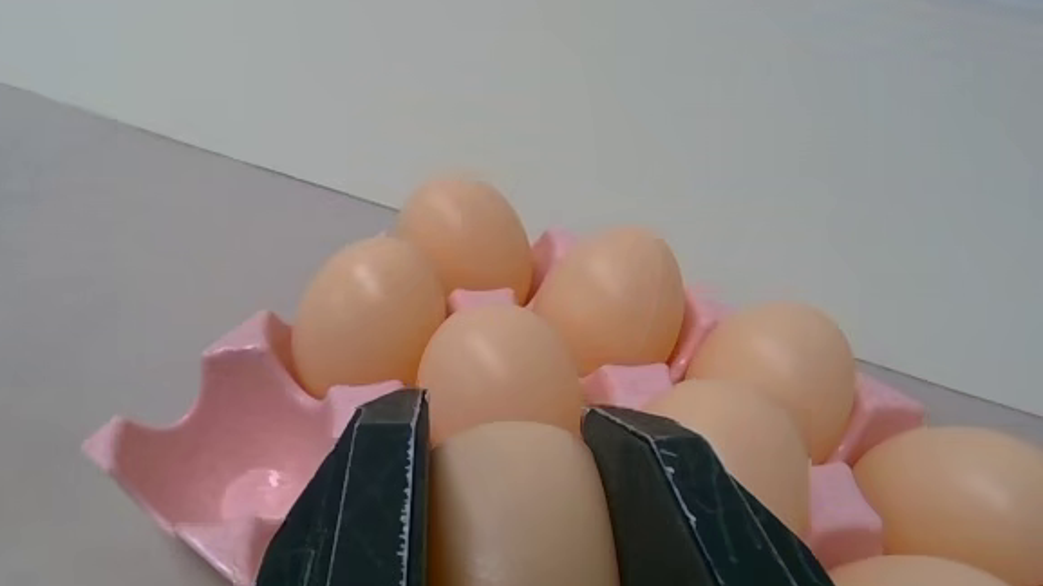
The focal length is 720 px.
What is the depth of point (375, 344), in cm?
17.4
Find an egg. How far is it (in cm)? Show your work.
Pixel: (779, 348)
Edge pixels: (722, 322), (851, 409)
Apparent size = √((851 - 722)² + (409 - 322)²) = 156 px
Physical size ≈ 3.8 cm
Distance from the camera = focal length · physical size / apparent size = 720 · 3.8 / 156 = 17.5 cm
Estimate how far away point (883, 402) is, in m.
0.171
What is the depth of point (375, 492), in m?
0.068
